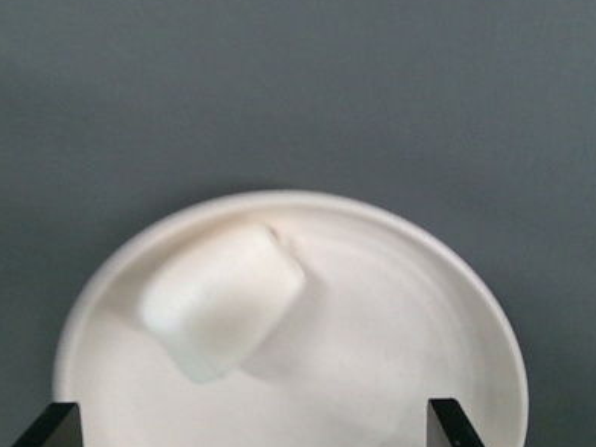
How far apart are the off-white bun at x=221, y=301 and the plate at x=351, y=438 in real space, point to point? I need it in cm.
Approximately 9.0 cm.
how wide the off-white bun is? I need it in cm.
Approximately 6.4 cm.
